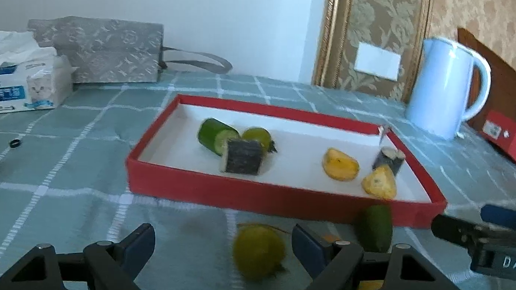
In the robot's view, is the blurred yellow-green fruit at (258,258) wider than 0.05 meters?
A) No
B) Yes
A) No

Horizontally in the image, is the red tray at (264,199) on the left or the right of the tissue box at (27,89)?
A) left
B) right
B) right

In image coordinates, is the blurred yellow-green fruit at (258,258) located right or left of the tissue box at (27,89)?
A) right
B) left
A) right

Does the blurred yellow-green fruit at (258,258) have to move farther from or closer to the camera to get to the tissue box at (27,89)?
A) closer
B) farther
B) farther

